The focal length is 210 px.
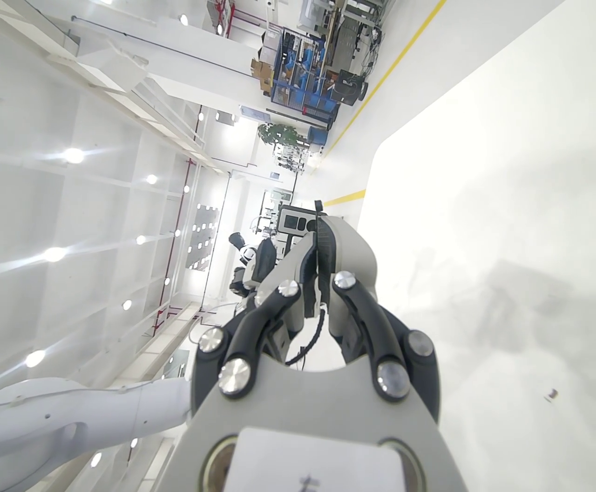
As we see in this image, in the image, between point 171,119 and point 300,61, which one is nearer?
point 300,61

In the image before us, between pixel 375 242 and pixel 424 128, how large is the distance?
25.9cm

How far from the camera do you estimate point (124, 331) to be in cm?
504.9

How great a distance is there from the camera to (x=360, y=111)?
10.170 ft

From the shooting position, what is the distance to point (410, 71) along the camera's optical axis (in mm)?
1902

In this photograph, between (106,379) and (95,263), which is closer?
(95,263)

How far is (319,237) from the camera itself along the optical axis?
11.9cm

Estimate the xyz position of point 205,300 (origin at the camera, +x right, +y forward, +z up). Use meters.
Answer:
(-3.629, 6.796, -2.320)

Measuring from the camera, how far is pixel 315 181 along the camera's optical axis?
515.7cm

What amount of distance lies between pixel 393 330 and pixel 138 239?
6.706 meters

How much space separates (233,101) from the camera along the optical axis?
427.1cm

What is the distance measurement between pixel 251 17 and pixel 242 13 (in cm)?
24.1

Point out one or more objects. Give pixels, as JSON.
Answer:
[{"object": "thin black zip tie", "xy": [318, 208]}]

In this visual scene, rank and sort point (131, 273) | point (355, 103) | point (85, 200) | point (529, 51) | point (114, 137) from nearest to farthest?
point (529, 51) < point (355, 103) < point (85, 200) < point (114, 137) < point (131, 273)

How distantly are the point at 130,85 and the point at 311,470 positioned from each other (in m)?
5.548

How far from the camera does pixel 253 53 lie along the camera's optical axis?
411.3 cm

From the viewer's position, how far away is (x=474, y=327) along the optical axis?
23.2cm

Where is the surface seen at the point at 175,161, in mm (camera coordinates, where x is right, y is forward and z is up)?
(-4255, 6283, 2085)
